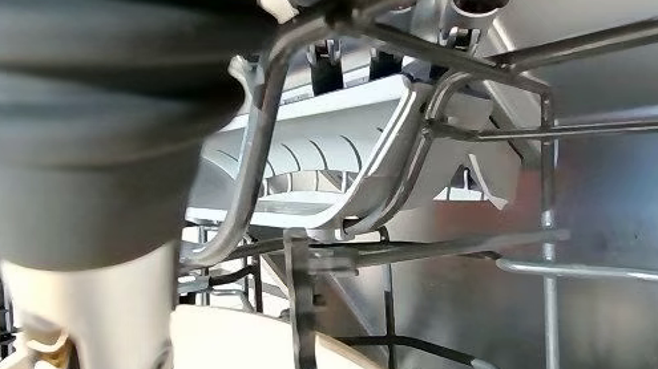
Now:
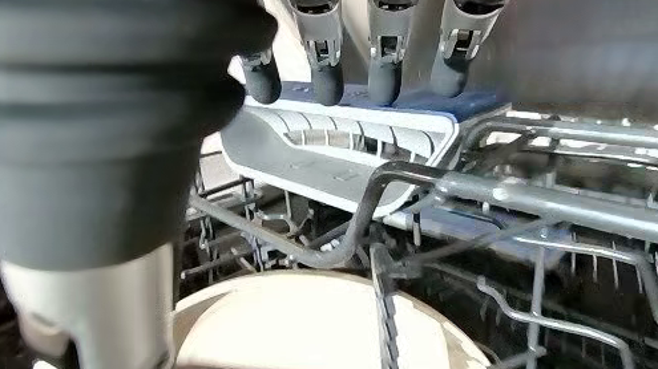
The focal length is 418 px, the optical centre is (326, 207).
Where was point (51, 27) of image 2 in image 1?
on the gripper
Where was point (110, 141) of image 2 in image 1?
on the gripper
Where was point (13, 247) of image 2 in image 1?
on the gripper
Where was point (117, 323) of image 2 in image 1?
on the gripper
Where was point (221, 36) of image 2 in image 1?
on the gripper
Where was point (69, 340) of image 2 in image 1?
on the gripper
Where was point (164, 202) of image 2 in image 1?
on the gripper
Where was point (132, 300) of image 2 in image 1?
on the gripper
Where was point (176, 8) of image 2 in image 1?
on the gripper
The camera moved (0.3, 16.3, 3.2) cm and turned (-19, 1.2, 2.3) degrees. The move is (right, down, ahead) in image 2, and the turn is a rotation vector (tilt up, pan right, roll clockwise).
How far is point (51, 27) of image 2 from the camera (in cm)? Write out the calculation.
In image 1: it moves with the camera, so can't triangulate
Depth: about 4.5 cm
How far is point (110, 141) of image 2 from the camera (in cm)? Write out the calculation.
In image 1: it moves with the camera, so can't triangulate
Depth: about 5.3 cm
